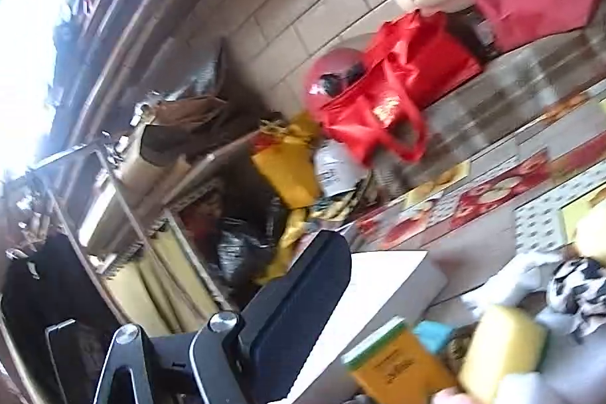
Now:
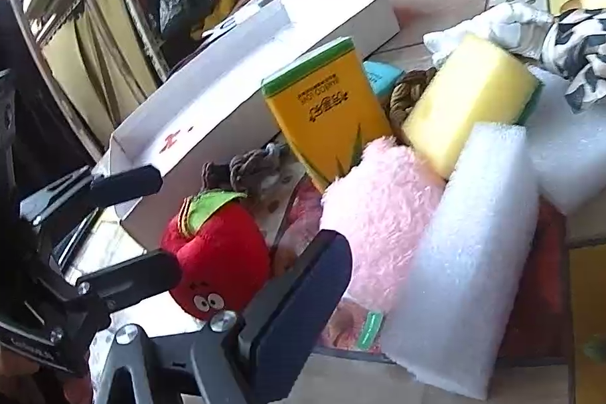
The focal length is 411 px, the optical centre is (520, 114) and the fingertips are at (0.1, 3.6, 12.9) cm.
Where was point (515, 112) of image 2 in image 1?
[534, 358]
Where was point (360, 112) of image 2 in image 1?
[425, 371]
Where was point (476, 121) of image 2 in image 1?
[505, 373]
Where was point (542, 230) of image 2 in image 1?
out of view
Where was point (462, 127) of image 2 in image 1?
[497, 377]
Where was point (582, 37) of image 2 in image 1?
[571, 288]
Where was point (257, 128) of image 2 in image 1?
[344, 385]
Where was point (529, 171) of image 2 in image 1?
[550, 398]
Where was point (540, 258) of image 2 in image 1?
out of view
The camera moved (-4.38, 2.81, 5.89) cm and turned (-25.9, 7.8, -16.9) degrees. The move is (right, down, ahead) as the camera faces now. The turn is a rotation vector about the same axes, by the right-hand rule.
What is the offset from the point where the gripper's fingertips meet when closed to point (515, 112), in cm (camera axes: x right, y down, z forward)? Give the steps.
Match in image 1: (534, 358)
Lens distortion: too large to triangulate
Estimated depth ≈ 16.5 cm
Right of the camera = (x - centre x) · depth / focal length = (515 - 520) · 16.5 / 411 = -0.2 cm
Down from the camera = (y - centre y) · depth / focal length = (112 - 114) · 16.5 / 411 = -0.1 cm
Offset = (right, down, depth) - fingertips = (-0.2, -0.1, 16.5) - (0.1, 3.6, 12.9) = (-0.3, -3.7, 3.6) cm
Between the fingers? no
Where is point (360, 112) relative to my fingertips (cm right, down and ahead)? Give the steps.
Match in image 1: (425, 371)
Lens distortion: too large to triangulate
Estimated depth ≈ 19.5 cm
Right of the camera ≈ -8.0 cm
Down from the camera ≈ -0.1 cm
Offset = (right, down, depth) - fingertips = (-8.0, -0.1, 19.5) - (0.1, 3.6, 12.9) = (-8.1, -3.7, 6.6) cm
Between the fingers? no
